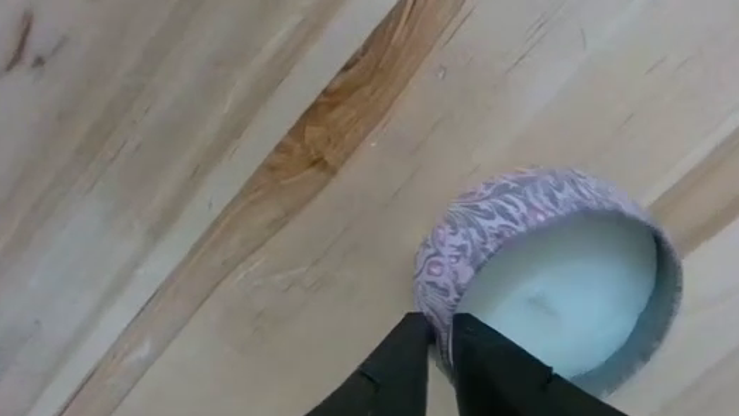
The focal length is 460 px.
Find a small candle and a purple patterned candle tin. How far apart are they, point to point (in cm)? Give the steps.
Small candle: at (562, 289), depth: about 10.2 cm
Purple patterned candle tin: at (542, 210), depth: about 9.5 cm
Offset across the image: about 1.8 cm
Depth offset = 10.2 - 9.5 = 0.7 cm
Distance = sqrt(offset across the image^2 + depth offset^2) = sqrt(1.8^2 + 0.7^2) = 1.9 cm
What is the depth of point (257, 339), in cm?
13.5
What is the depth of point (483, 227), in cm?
10.0
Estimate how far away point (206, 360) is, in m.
0.135
